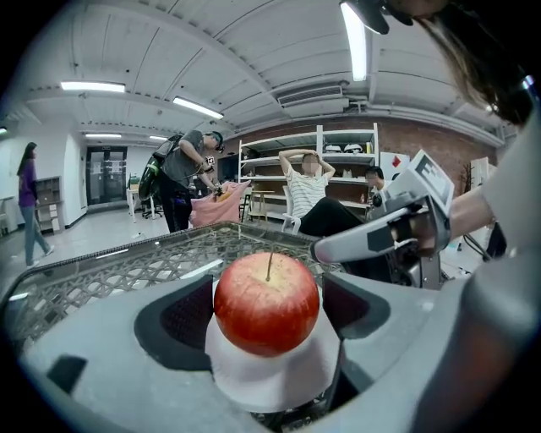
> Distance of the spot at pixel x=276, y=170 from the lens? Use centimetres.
About 336.7 centimetres.
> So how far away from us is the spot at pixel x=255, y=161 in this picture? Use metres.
About 2.956 metres.
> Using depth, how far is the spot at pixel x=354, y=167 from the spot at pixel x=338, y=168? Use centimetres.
About 34.9 centimetres.
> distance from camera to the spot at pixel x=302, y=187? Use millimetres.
About 1218 millimetres.
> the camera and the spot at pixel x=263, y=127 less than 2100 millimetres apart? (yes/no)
No.
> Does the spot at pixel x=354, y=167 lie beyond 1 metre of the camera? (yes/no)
Yes.
